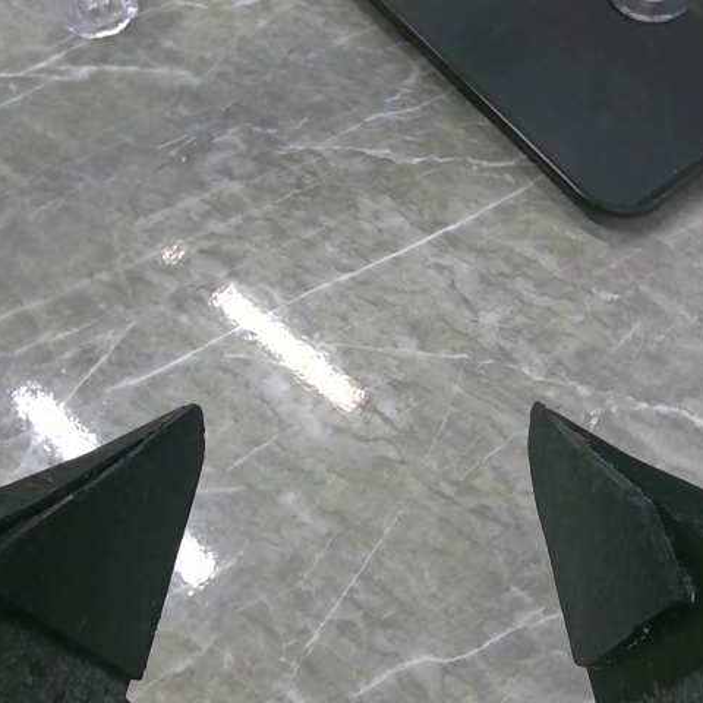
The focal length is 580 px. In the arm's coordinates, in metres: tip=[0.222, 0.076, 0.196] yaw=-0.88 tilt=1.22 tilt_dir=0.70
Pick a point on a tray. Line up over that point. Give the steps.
Tray: pixel (624, 106)
Going straight down, the gripper lands at: (390, 494)
Error right in the picture ≈ 0.171 m
Error up in the picture ≈ 0.274 m
Picture right, in the arm's axes = (cos(yaw), sin(yaw)) = (cos(-0.88), sin(-0.88)) = (0.637, -0.771)
Picture up, in the arm's axes = (-sin(yaw), cos(yaw)) = (0.771, 0.637)
Move = error right × picture right + error up × picture up = 0.171 × (0.637, -0.771) + 0.274 × (0.771, 0.637) = (0.320, 0.043) m
New position = tip + move = (0.222, 0.076) + (0.320, 0.043) = (0.542, 0.119) m
Distance to move = √(0.320² + 0.043²) = 0.323 m
Lined up before moving (within 0.02 m)? 0.323 ≥ 0.02, so no
